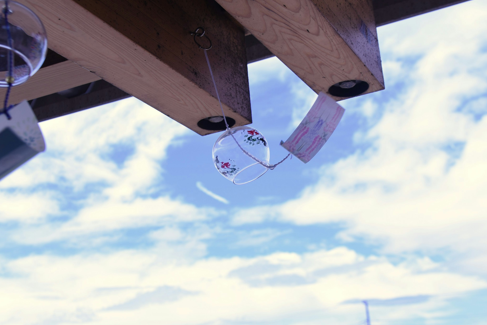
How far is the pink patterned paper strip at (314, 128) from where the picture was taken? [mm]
789 mm
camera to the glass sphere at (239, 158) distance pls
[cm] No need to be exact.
83 cm
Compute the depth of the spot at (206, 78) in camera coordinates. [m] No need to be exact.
0.82 m
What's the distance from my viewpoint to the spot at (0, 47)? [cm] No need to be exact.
62 cm
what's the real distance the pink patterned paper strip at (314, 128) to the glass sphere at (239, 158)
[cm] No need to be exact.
11 cm
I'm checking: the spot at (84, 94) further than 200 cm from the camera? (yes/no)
no
